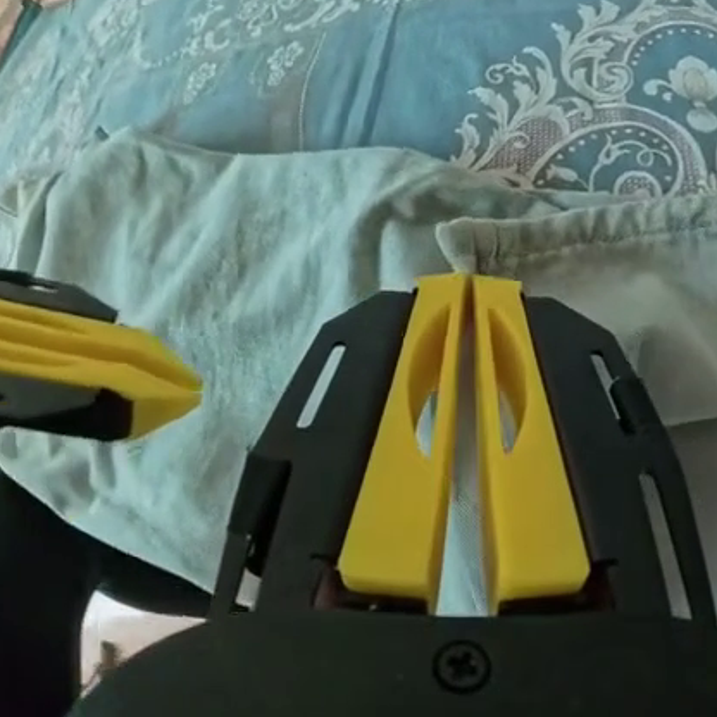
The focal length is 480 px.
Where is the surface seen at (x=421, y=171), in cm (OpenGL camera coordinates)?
(3.3, 10.5, -26.0)

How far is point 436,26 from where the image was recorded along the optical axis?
1.127ft

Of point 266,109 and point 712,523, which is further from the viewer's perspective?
point 266,109

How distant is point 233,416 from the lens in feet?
1.044

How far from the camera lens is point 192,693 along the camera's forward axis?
0.049 metres

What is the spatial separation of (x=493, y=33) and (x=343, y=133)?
14.4 centimetres

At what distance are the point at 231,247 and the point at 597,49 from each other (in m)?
0.304

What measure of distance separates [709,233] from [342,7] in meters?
0.414

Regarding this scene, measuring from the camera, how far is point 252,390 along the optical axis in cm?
31.7

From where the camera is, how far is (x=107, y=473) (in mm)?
355

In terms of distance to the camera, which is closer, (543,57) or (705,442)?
(705,442)

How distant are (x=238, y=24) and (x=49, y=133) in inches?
16.17

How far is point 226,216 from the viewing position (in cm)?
35.6

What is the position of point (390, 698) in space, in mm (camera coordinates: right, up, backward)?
(2, -38, -48)

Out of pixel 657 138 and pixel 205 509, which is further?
pixel 205 509

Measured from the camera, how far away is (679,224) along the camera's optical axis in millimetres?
192

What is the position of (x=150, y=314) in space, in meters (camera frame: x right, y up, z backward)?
(-0.165, 0.031, -0.373)

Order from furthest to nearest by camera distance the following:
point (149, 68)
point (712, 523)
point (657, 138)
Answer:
point (149, 68), point (657, 138), point (712, 523)

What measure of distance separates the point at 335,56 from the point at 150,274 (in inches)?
9.78

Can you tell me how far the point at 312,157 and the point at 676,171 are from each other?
0.243 meters

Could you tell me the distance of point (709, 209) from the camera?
0.184 metres

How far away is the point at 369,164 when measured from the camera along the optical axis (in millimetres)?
285

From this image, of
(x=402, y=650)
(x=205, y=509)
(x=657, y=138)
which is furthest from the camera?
(x=205, y=509)
